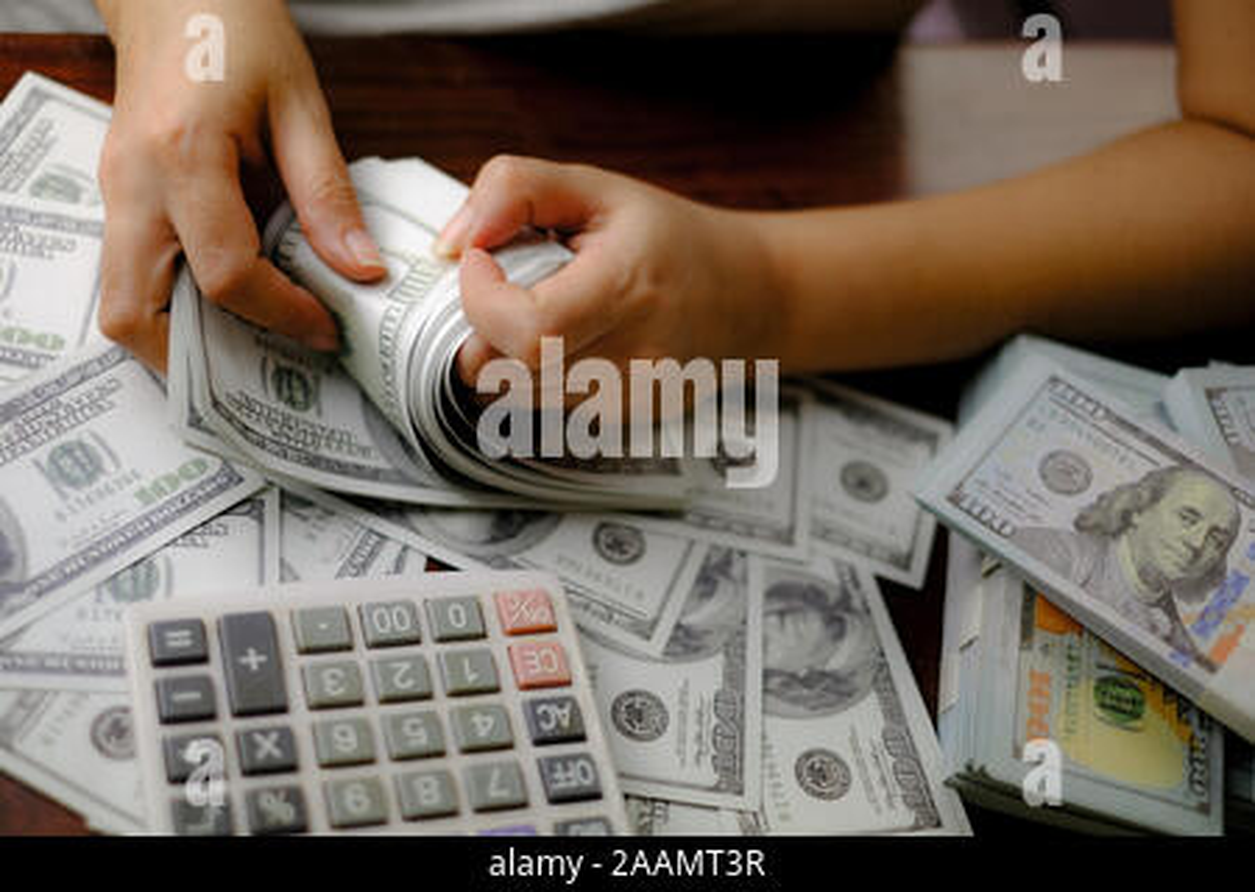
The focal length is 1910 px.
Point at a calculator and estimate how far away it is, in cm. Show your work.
Pixel: (372, 712)
Endpoints: (132, 695), (595, 717)
Size in the image = √((595 - 132)² + (717 - 695)²) = 464 px
Real size ≈ 14.7 cm
Distance = focal length × real size / size in the image = 1910 × 14.7 / 464 = 60.5 cm
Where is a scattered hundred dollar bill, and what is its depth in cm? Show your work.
Pixel: (840, 712)
Endpoints: (796, 564), (874, 832)
Size in the image = √((874 - 796)² + (832 - 564)²) = 279 px
Real size ≈ 9.9 cm
Distance = focal length × real size / size in the image = 1910 × 9.9 / 279 = 67.8 cm
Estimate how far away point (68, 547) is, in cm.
63.1
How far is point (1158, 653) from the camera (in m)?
0.658
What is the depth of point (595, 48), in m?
0.851
